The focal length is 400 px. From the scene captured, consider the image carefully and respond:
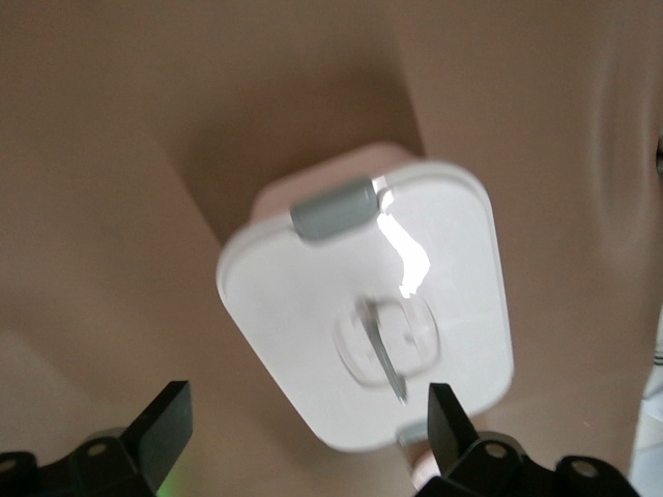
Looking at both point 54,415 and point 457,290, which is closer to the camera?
point 457,290

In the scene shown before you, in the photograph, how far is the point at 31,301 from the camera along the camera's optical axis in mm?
481

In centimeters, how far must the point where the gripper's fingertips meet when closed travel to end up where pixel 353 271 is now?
18.0

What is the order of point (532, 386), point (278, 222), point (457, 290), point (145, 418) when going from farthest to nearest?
point (532, 386) → point (457, 290) → point (278, 222) → point (145, 418)

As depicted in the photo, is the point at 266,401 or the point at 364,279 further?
the point at 266,401

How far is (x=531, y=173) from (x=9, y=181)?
0.57 m

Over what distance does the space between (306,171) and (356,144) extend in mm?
62

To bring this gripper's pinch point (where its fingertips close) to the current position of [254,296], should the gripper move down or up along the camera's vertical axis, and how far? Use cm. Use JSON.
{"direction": "up", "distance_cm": 2.6}

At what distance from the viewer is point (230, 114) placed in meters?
0.40

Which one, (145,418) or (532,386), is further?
(532,386)

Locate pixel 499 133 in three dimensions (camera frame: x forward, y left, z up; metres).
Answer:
(0.449, -0.185, 0.135)

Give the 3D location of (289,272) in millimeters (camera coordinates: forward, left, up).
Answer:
(327, 37, -16)

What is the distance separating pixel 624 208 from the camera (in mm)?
530

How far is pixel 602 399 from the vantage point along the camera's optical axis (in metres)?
0.78

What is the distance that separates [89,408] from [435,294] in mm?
546

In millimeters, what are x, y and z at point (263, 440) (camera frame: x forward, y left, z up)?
(696, 124, -327)

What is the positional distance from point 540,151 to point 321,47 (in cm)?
28.0

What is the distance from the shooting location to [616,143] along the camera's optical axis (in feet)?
1.56

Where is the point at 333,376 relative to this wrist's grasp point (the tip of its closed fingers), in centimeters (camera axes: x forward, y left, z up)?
(24.1, -0.9, -6.3)

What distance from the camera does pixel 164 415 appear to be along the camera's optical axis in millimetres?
126

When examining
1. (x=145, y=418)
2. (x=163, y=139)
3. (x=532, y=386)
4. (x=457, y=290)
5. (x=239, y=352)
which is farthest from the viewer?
(x=532, y=386)

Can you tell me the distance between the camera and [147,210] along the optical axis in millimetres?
440

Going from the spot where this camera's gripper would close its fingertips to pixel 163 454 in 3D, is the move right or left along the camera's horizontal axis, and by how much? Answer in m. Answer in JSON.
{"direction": "left", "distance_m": 0.044}

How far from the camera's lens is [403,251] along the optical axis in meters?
0.33

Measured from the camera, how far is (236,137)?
16.21 inches

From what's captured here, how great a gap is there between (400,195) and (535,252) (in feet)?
1.11

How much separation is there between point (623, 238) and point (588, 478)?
0.58m
